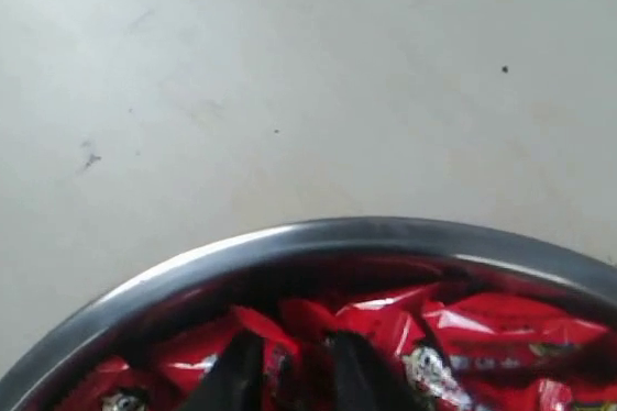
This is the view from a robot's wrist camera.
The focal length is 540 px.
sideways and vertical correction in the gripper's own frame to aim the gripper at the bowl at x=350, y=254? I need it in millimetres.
Move the gripper 12 millimetres to the right and 24 millimetres up.
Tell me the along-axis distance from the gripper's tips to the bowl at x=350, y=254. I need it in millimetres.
The bowl at x=350, y=254: 8 millimetres.
